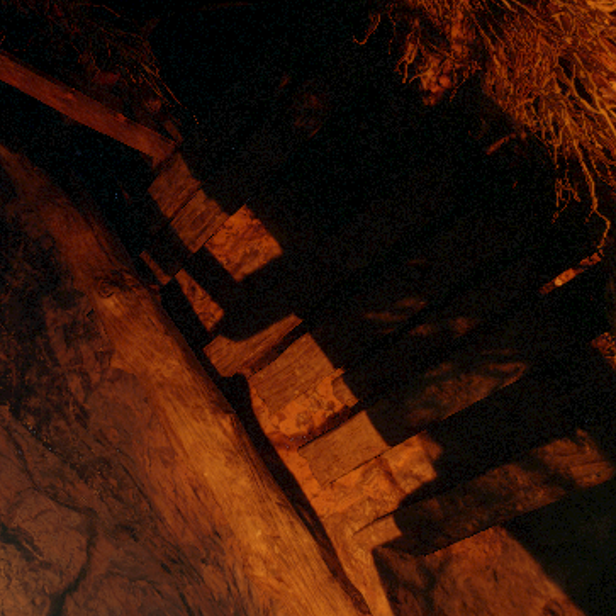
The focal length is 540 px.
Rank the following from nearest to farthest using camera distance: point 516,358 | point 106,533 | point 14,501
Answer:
point 516,358 → point 106,533 → point 14,501

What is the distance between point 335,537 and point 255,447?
655mm

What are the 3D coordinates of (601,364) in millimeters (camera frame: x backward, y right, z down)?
(-2807, 1441, 247)

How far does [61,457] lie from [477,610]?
11.5ft

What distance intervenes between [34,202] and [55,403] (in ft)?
6.61

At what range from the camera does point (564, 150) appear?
1881 mm

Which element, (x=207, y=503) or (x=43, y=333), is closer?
(x=207, y=503)

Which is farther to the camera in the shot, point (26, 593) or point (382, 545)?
point (26, 593)

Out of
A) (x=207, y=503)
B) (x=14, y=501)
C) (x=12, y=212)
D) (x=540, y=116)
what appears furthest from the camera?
(x=14, y=501)

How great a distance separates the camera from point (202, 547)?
4385 mm

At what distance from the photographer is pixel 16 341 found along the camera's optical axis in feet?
15.3

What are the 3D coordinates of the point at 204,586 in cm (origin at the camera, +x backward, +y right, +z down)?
(-465, -83, 213)

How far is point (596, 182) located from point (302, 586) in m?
2.47

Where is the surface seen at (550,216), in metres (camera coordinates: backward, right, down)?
(-2.28, 1.01, -0.40)

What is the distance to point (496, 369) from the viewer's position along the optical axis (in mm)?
2594

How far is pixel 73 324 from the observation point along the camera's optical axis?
4436 mm

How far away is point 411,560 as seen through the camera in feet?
10.2

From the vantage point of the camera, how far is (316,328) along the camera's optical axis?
2.98 metres

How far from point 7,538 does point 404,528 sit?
452cm

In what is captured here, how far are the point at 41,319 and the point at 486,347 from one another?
12.0 ft

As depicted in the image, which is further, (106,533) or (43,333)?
(106,533)

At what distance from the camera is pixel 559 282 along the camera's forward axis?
9.13 feet

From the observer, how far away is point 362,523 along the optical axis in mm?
3250
